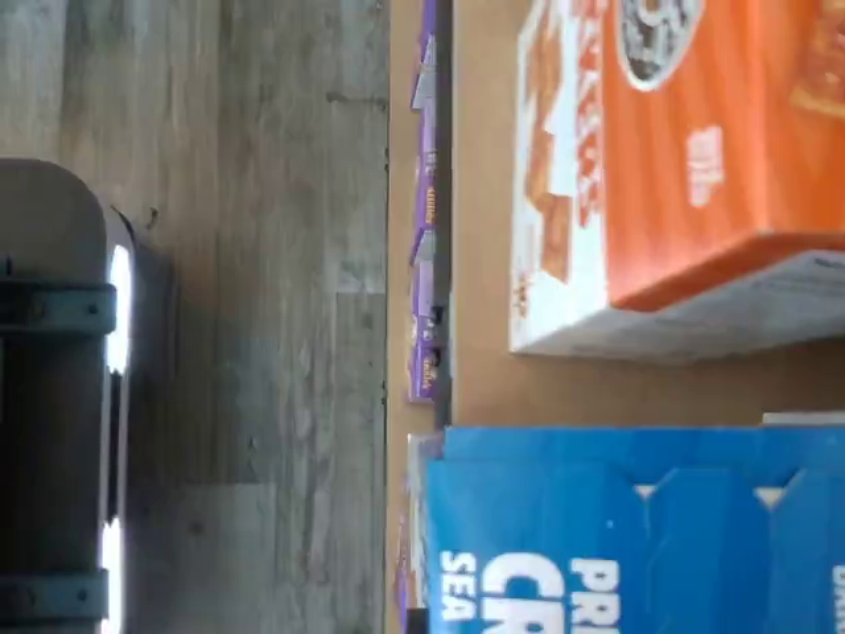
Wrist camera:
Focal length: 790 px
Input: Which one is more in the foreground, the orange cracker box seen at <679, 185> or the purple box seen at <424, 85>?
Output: orange cracker box
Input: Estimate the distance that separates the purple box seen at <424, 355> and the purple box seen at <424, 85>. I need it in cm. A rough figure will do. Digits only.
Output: 36
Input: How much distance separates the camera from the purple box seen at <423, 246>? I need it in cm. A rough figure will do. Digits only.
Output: 87
